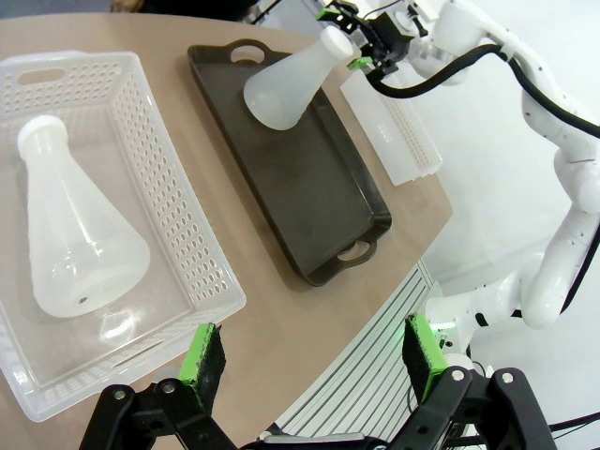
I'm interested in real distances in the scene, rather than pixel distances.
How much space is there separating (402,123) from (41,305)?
2.935ft

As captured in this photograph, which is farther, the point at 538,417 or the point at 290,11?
the point at 290,11

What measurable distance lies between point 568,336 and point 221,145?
1.858 m

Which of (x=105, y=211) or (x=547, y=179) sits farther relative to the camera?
(x=547, y=179)

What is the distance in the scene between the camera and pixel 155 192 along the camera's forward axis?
12.80 inches

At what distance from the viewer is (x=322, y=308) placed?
46.8 centimetres

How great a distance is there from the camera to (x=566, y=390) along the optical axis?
134.6 centimetres

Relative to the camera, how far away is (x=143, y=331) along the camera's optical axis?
0.292m

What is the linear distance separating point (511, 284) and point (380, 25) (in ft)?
2.366

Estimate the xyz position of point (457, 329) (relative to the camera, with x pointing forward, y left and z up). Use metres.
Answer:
(0.861, -0.444, -0.281)

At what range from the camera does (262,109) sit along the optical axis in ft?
1.607

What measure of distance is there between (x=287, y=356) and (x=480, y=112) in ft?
4.803

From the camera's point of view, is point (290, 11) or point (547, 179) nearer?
point (547, 179)

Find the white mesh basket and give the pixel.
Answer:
(202, 239)

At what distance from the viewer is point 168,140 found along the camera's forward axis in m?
0.296

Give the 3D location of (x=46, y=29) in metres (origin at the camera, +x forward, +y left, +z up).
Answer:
(0.292, 0.328, 0.260)

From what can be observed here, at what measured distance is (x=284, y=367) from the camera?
0.390 metres

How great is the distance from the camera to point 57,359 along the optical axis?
0.741ft
